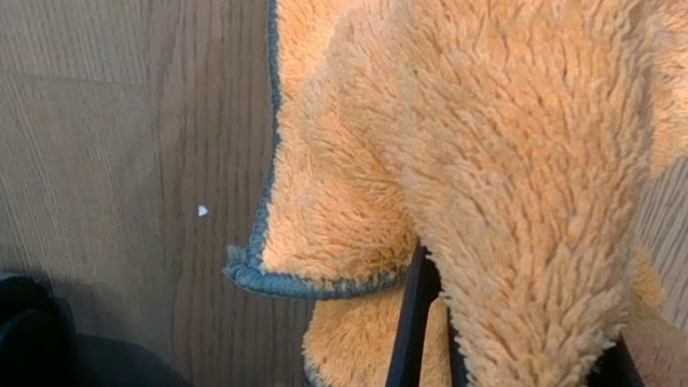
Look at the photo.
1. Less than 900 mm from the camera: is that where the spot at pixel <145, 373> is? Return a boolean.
true
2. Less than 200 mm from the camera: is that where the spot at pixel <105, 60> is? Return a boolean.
false
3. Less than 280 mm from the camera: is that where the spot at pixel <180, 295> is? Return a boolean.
false
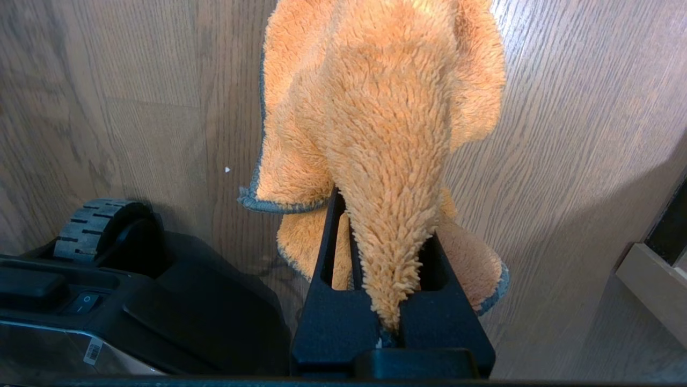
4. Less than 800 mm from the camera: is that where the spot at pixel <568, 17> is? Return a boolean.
true
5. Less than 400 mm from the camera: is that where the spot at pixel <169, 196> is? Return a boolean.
false
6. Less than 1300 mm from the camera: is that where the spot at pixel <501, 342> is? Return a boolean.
true
